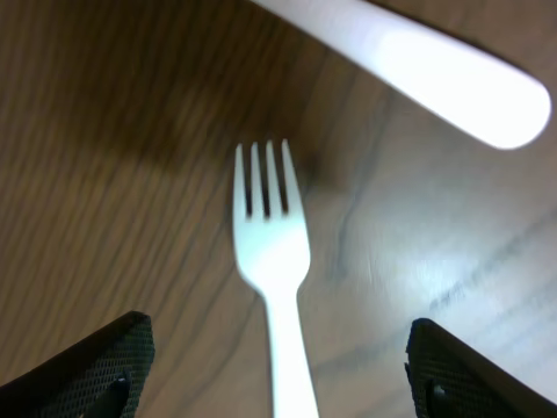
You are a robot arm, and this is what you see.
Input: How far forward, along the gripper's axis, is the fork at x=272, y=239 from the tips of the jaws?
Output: 4.5 cm ahead.
